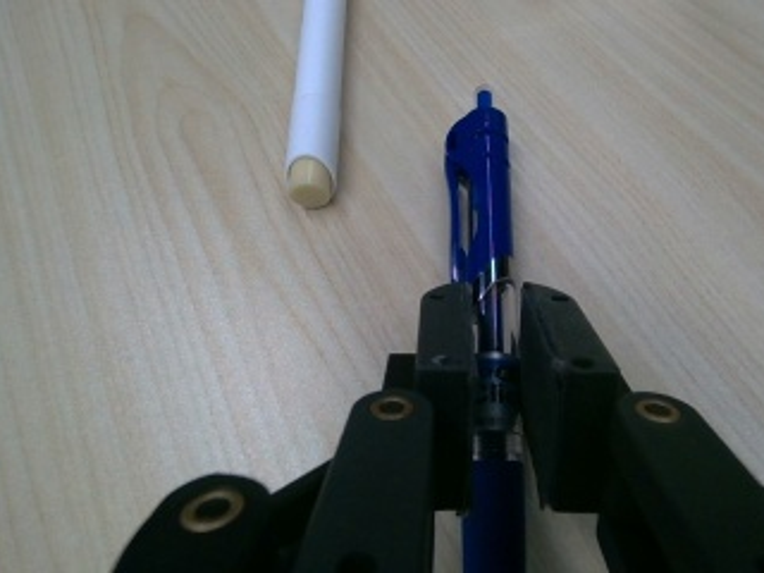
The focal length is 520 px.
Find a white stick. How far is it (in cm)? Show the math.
Pixel: (321, 96)
Edges: (292, 102), (340, 106)
Span in the image = √((340 - 292)² + (106 - 102)²) = 48 px
Actual span ≈ 1.2 cm
Distance from the camera = focal length × actual span / span in the image = 520 × 1.2 / 48 = 13.0 cm
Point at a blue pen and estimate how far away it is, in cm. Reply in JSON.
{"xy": [481, 204], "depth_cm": 10.2}
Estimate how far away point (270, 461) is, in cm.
10.6
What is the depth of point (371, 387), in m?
0.112
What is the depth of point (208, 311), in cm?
12.1
